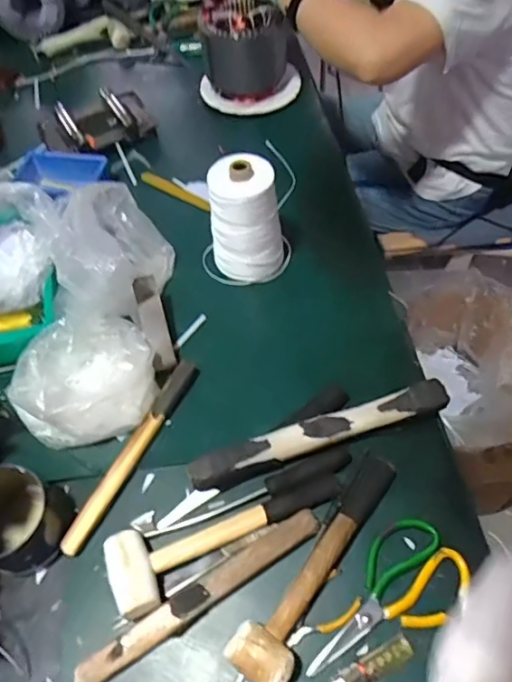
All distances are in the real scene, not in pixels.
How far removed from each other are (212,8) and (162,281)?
53.2cm

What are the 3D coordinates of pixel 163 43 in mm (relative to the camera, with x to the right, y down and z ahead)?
(-211, -676, 1214)

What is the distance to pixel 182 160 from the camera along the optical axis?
3.231ft

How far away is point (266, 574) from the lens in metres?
0.57

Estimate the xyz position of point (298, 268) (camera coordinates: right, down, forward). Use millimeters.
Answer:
(67, -113, 826)

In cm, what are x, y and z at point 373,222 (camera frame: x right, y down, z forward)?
(27.1, -27.5, 123.0)

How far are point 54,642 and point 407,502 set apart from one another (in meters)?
0.41

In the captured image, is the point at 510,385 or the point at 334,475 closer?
the point at 334,475

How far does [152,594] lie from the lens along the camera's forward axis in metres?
0.54

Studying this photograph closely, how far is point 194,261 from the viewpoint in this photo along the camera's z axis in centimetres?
83.8

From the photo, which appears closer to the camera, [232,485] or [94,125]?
[232,485]

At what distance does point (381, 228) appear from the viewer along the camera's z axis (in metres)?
1.23

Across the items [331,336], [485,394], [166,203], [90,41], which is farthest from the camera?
[90,41]

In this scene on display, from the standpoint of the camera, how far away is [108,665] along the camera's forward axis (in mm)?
524

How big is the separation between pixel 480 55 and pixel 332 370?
0.59 m

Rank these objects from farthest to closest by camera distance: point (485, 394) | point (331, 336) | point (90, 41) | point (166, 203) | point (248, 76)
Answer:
point (90, 41) → point (485, 394) → point (248, 76) → point (166, 203) → point (331, 336)

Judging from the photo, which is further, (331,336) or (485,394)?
(485,394)

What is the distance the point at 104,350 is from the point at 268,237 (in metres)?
0.27

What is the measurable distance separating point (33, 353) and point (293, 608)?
16.44 inches

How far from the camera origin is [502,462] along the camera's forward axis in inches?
41.11

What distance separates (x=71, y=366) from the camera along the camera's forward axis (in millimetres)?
694

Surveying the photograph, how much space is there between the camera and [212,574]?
0.56 meters

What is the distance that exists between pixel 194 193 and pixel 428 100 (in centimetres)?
50.5
